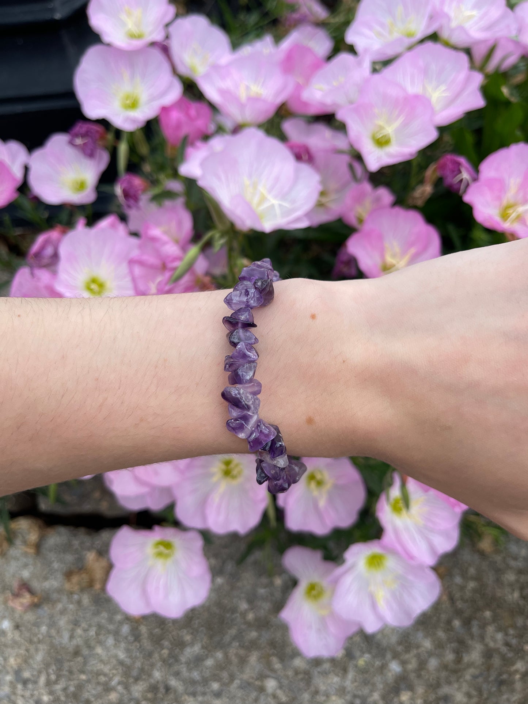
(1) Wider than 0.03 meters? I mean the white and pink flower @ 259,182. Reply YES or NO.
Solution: YES
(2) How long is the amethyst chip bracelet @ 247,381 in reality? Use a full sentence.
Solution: Physically, the amethyst chip bracelet @ 247,381 is about 0.074 meters in length.
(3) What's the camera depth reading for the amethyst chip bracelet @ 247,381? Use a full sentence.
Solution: The z-distance from the camera to the amethyst chip bracelet @ 247,381 is 0.278 meters.
